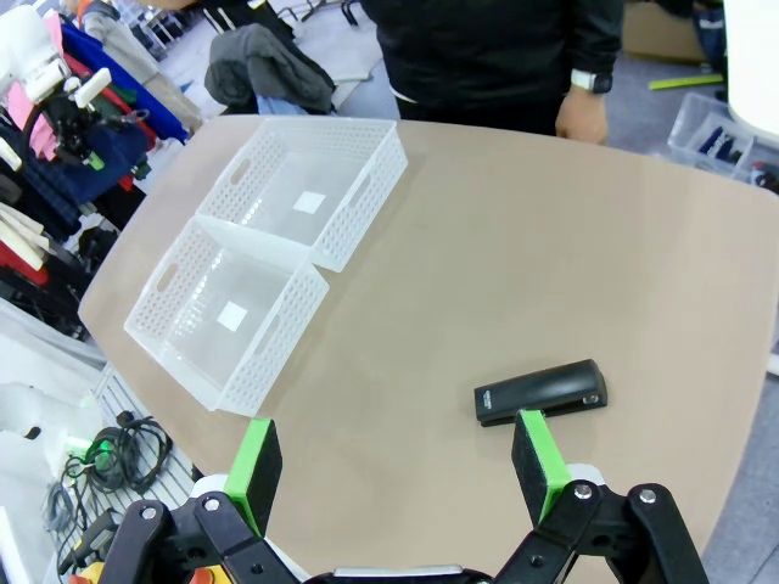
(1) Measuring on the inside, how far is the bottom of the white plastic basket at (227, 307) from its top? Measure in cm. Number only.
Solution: 7.2
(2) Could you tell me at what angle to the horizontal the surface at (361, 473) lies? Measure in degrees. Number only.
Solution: 0
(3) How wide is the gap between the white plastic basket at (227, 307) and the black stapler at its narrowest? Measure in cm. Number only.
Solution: 23.4
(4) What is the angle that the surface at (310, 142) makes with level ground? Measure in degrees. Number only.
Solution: 79
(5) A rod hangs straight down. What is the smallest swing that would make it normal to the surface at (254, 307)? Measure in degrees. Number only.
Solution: 1
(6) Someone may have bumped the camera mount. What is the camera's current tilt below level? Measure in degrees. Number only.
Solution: 52
